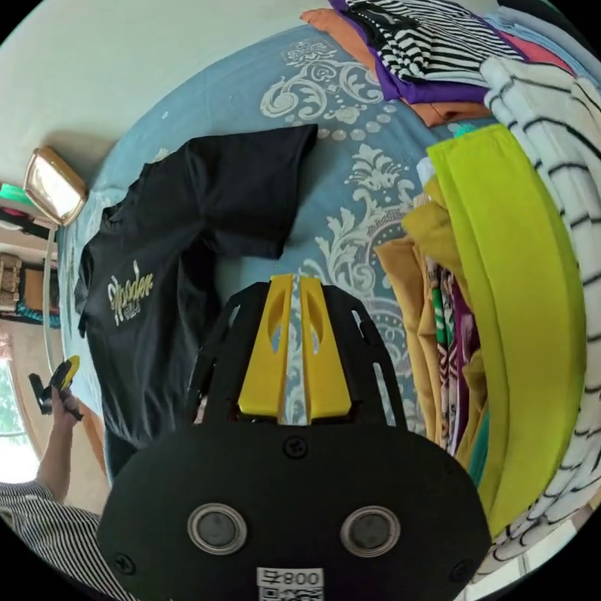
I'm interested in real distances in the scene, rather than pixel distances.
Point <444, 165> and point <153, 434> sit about 24 inches from each other.
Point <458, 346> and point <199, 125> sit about 22 inches from each other.
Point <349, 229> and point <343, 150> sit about 5 inches from each other.
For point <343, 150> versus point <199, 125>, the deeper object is point <199, 125>.
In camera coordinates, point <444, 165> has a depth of 4 inches.
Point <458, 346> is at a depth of 6 inches.
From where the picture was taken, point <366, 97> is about 9 inches away.
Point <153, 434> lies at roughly 13 inches from the camera.
